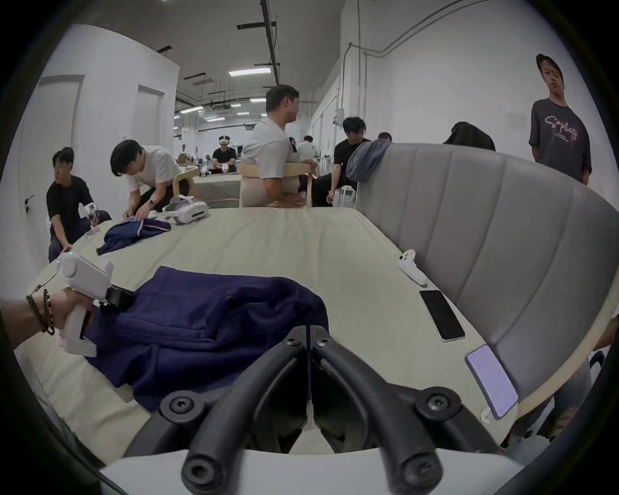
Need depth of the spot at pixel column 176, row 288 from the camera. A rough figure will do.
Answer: About 0.35m from the camera.
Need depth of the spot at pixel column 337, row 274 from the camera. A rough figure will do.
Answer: About 0.47m from the camera.
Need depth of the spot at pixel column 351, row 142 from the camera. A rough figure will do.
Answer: About 1.71m from the camera.
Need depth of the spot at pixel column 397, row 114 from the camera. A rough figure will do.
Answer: About 2.29m from the camera.
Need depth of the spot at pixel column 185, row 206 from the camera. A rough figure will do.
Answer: About 0.75m from the camera.
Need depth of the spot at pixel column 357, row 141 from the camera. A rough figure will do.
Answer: About 1.68m from the camera.
